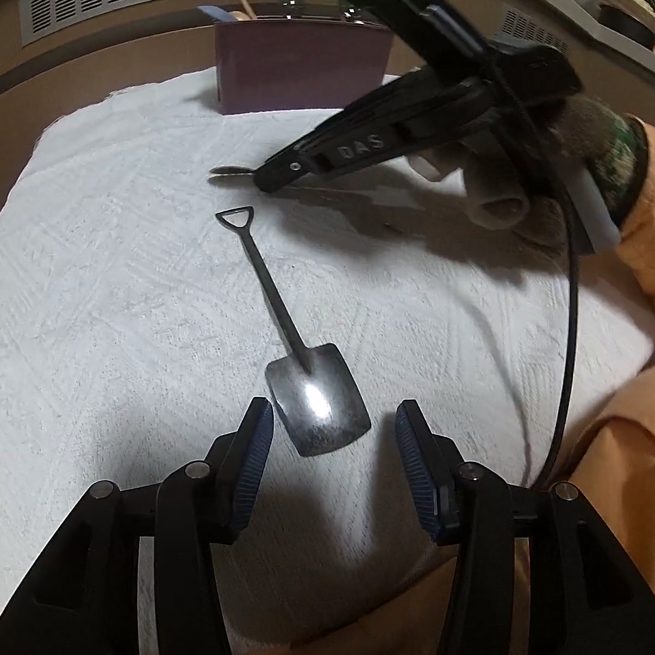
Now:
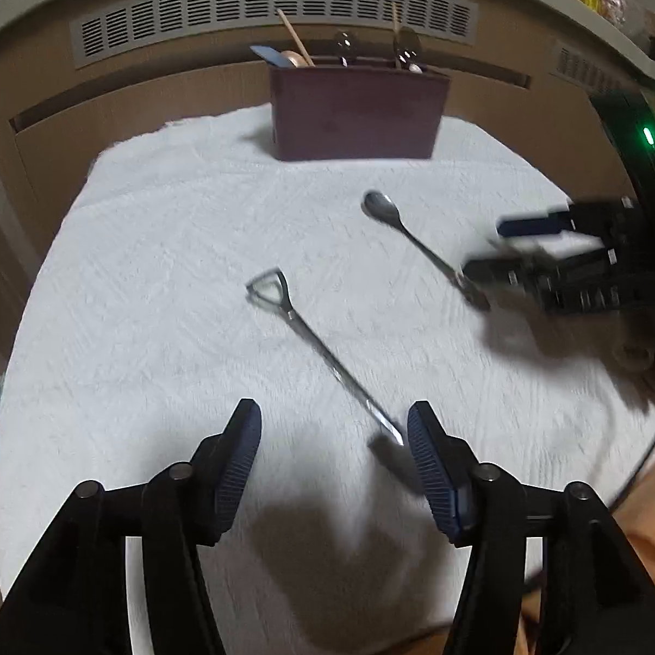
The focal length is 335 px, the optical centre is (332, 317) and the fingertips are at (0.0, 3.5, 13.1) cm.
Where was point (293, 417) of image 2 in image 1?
[252, 337]
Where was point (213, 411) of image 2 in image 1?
[166, 341]
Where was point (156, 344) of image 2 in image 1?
[104, 284]
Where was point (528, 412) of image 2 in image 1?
[500, 322]
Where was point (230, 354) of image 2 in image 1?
[181, 282]
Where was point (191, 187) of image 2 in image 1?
[137, 143]
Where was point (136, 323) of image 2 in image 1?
[83, 269]
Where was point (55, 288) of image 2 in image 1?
[1, 253]
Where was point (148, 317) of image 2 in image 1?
[95, 261]
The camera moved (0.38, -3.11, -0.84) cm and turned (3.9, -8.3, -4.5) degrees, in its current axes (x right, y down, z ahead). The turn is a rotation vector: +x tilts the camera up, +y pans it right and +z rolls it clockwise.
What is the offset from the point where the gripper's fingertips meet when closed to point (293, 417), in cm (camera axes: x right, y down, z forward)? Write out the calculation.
In image 1: (252, 337)
Lens distortion: small
Without the rotation = (252, 337) rotated by (-3.9, 8.3, 4.5) degrees = (299, 355)
Shift in y = 355 − 417 = -62 px
Pixels from centre = 355 − 317 = 38 px
Depth = (focal length × move down − pixels from centre × move ahead) ÷ shift = (335 × (-3.11) − 38 × (-0.84)) ÷ (-62) = (-1041.85 − (-31.92)) ÷ (-62) = -1009.93 ÷ (-62) = 16.3 cm
Right of the camera ≈ -2.0 cm
Down from the camera ≈ 5.0 cm
From the fingertips = (right, down, depth) − fingertips = (-2.0, 5.0, 16.3) − (0.0, 3.5, 13.1) = (-2.0, 1.5, 3.2) cm
Is that point where the fingertips would close? no
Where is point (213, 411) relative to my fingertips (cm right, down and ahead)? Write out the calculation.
In image 1: (166, 341)
Lens distortion: too large to triangulate
Depth ≈ 15.3 cm
Right of the camera ≈ -5.8 cm
Down from the camera ≈ 4.6 cm
From the fingertips = (right, down, depth) − fingertips = (-5.8, 4.6, 15.3) − (0.0, 3.5, 13.1) = (-5.8, 1.1, 2.2) cm
Is that point where the fingertips would close? no
